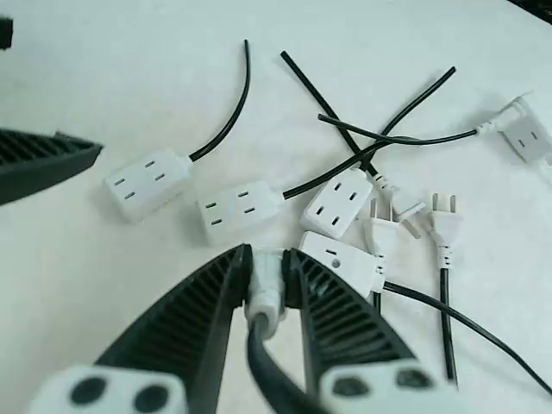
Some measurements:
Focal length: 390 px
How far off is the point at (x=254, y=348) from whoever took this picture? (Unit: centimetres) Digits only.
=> 9.0
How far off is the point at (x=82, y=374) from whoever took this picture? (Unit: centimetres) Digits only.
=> 7.3
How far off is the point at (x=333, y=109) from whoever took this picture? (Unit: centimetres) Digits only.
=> 30.7
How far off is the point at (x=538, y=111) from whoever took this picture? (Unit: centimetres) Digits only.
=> 28.6
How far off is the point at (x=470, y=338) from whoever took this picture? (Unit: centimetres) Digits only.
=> 24.8
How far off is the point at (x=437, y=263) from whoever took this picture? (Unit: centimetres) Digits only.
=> 26.3
